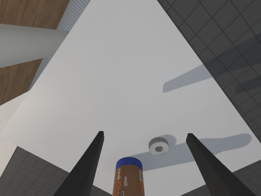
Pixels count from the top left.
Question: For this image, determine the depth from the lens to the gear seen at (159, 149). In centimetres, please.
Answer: Its depth is about 20.2 centimetres.

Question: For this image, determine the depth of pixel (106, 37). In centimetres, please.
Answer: Its depth is about 13.3 centimetres.

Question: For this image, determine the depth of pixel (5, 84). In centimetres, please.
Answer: Its depth is about 63.1 centimetres.

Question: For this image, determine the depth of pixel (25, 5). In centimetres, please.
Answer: Its depth is about 45.0 centimetres.

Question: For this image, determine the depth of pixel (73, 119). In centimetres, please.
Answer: Its depth is about 18.3 centimetres.

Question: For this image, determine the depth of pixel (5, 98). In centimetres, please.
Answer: Its depth is about 70.8 centimetres.

